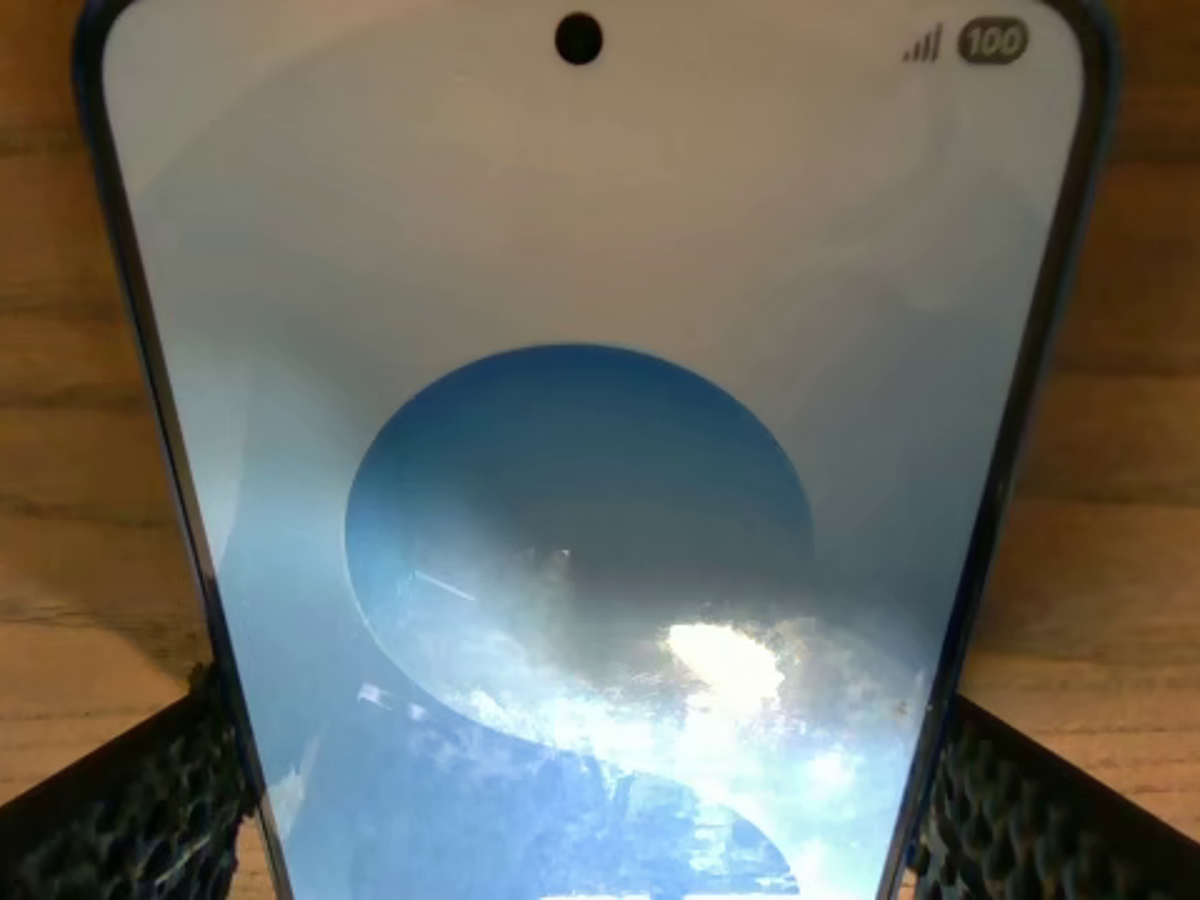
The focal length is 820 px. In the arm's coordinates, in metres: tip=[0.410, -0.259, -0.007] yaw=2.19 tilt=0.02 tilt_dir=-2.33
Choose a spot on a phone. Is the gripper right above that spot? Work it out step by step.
Phone: at (593, 271)
Spot straight below the gripper: (572, 739)
Offset right in the image ≈ 0.001 m
Offset up in the image ≈ 0.057 m
Image right, in the arm's axes = (cos(yaw), sin(yaw)) = (cos(2.19), sin(2.19)) = (-0.580, 0.814)
Image up, in the arm's axes = (-sin(yaw), cos(yaw)) = (-0.814, -0.580)
Move = offset right × image right + offset up × image up = 0.001 × (-0.580, 0.814) + 0.057 × (-0.814, -0.580) = (-0.047, -0.032) m
Target = tip + move = (0.410, -0.259) + (-0.047, -0.032) = (0.363, -0.291) m
Distance to move = √((-0.047)² + (-0.032)²) = 0.057 m
Lined up (within 0.02 m)? 0.057 ≥ 0.02, so no
